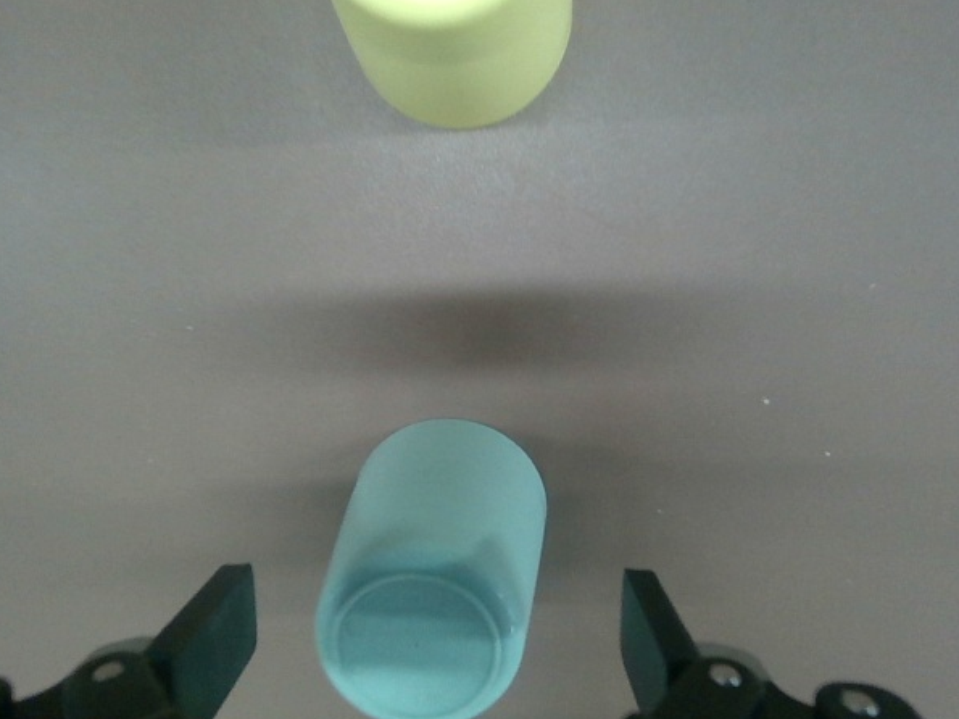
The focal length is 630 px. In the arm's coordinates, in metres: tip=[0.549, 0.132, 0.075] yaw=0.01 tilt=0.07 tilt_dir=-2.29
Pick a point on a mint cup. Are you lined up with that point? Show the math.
Mint cup: pixel (434, 597)
Where the gripper would land: (444, 584)
Gap right in the image ≈ -0.002 m
Gap up in the image ≈ -0.001 m
Image right, in the arm's axes = (cos(yaw), sin(yaw)) = (cos(0.01), sin(0.01)) = (1.000, 0.010)
Image up, in the arm's axes = (-sin(yaw), cos(yaw)) = (-0.010, 1.000)
Move = gap right × image right + gap up × image up = -0.002 × (1.000, 0.010) + (-0.001) × (-0.010, 1.000) = (-0.002, -0.001) m
Goal = tip + move = (0.549, 0.132) + (-0.002, -0.001) = (0.547, 0.131) m
Length of the move = √((-0.002)² + (-0.001)²) = 0.002 m
Lined up (within 0.02 m)? 0.002 < 0.02, so yes
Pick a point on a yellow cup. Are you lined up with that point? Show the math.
Yellow cup: pixel (450, 41)
Where the gripper would land: (444, 584)
Gap right in the image ≈ 0.004 m
Gap up in the image ≈ 0.135 m
Image right, in the arm's axes = (cos(yaw), sin(yaw)) = (cos(0.01), sin(0.01)) = (1.000, 0.010)
Image up, in the arm's axes = (-sin(yaw), cos(yaw)) = (-0.010, 1.000)
Move = gap right × image right + gap up × image up = 0.004 × (1.000, 0.010) + 0.135 × (-0.010, 1.000) = (0.003, 0.135) m
Goal = tip + move = (0.549, 0.132) + (0.003, 0.135) = (0.552, 0.267) m
Length of the move = √(0.003² + 0.135²) = 0.135 m
Lined up (within 0.02 m)? 0.135 ≥ 0.02, so no
